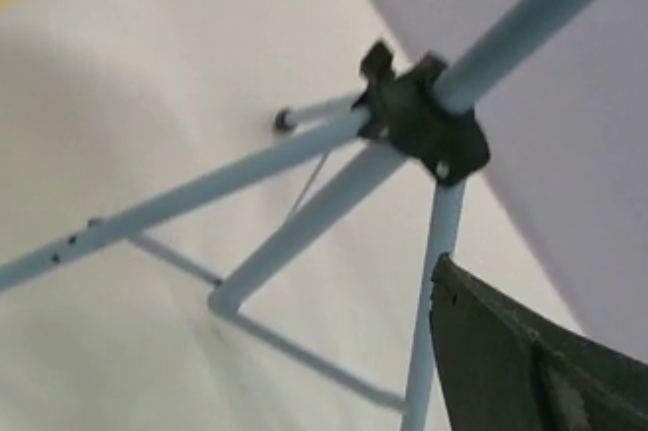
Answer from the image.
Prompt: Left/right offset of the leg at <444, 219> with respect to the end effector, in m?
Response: 0.099 metres to the right

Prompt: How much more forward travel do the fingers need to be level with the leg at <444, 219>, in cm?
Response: about 12.8 centimetres

